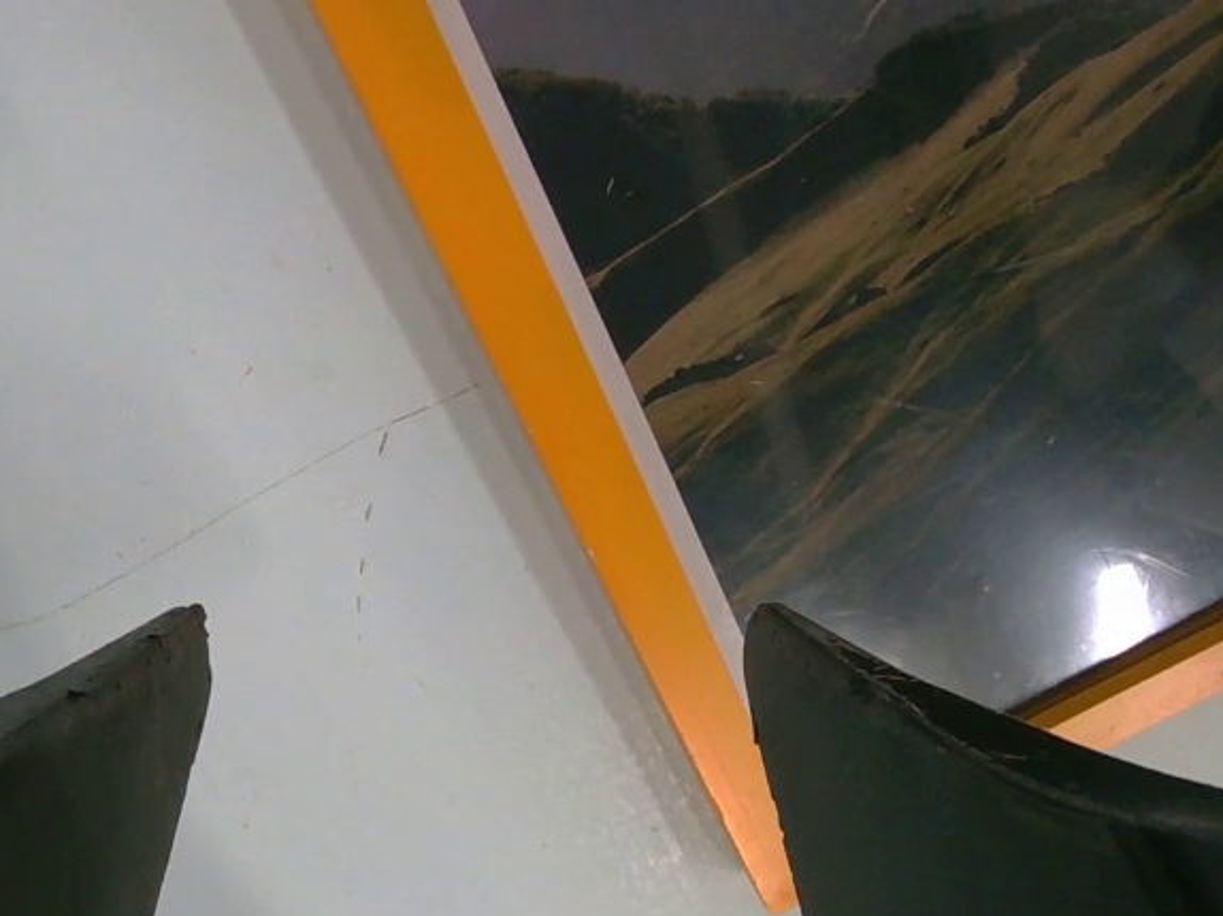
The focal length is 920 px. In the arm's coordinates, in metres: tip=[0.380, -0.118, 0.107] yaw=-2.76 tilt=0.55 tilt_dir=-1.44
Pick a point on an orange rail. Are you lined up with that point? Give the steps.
Orange rail: at (576, 448)
Going straight down, the gripper lands at: (422, 462)
Offset right in the picture ≈ 0.039 m
Offset up in the picture ≈ 0.004 m
Picture right, in the arm's axes = (cos(yaw), sin(yaw)) = (cos(-2.76), sin(-2.76)) = (-0.928, -0.372)
Picture up, in the arm's axes = (-sin(yaw), cos(yaw)) = (0.372, -0.928)
Move = offset right · picture right + offset up · picture up = 0.039 · (-0.928, -0.372) + 0.004 · (0.372, -0.928) = (-0.035, -0.018) m
Goal = tip + move = (0.380, -0.118) + (-0.035, -0.018) = (0.345, -0.136) m
Distance to move = √((-0.035)² + (-0.018)²) = 0.039 m
Lined up (within 0.02 m)? 0.039 ≥ 0.02, so no
